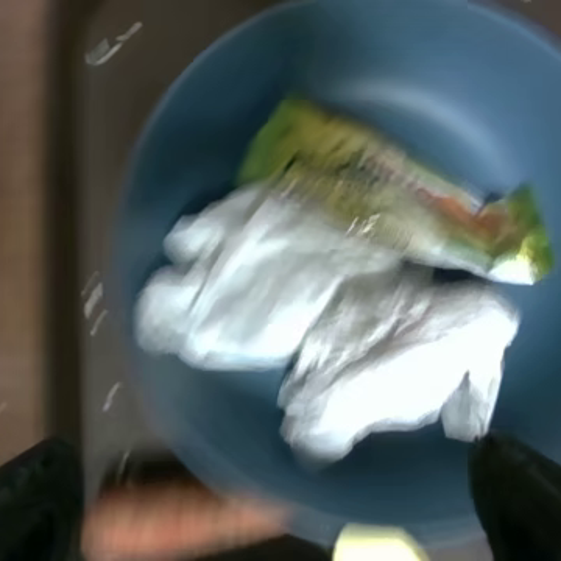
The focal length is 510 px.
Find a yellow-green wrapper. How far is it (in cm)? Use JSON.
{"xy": [332, 164], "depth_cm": 19.3}
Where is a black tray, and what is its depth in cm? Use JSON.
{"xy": [128, 41], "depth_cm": 23.0}
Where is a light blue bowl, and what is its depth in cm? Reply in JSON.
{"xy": [440, 69], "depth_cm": 21.2}
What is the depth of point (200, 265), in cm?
19.7
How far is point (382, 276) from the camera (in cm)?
19.6
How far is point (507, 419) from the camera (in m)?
0.205
